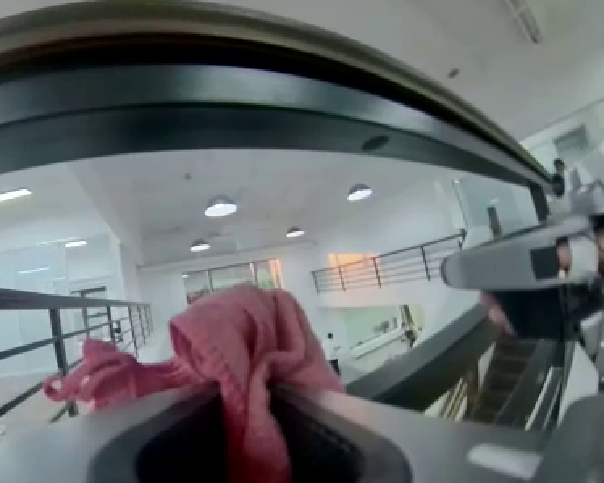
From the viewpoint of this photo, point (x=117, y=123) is 3.3in away.
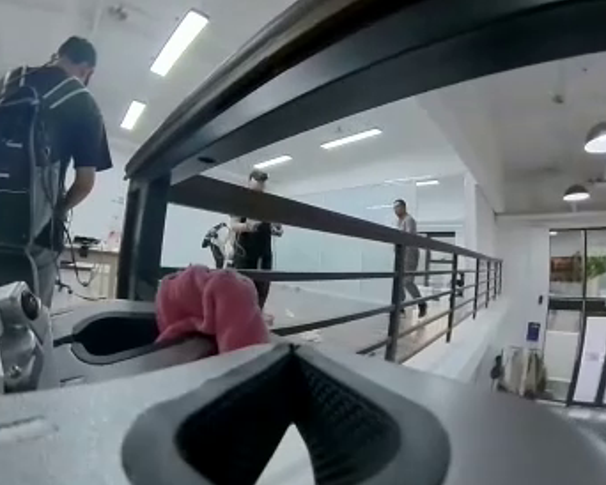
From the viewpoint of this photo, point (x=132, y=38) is 98.3in away.
